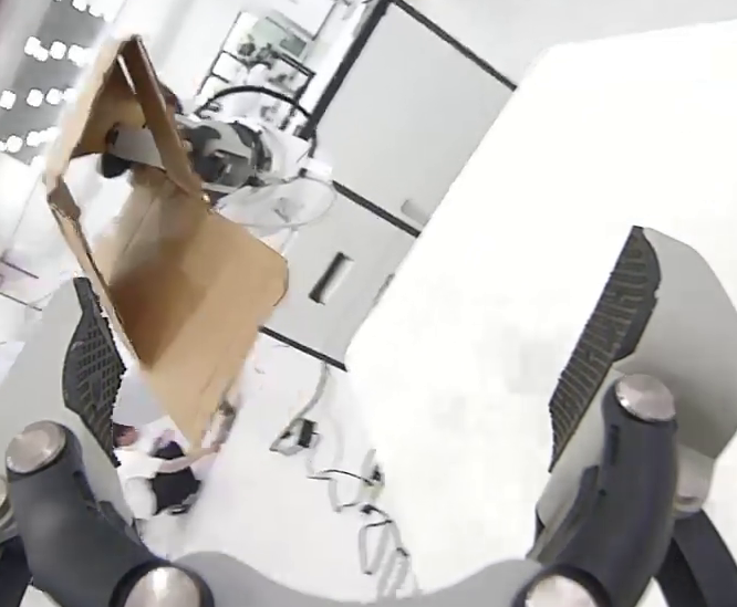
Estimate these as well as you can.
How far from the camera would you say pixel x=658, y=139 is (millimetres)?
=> The camera is 478 millimetres from pixel x=658, y=139.
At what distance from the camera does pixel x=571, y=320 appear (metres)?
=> Close to 0.484 metres.
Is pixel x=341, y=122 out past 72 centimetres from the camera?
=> yes
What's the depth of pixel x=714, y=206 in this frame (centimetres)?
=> Estimated at 39.5 centimetres.
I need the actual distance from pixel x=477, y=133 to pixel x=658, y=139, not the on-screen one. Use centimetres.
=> Best guess: 61.6 centimetres.
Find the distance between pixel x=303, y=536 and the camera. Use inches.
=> Estimated at 82.6 inches.
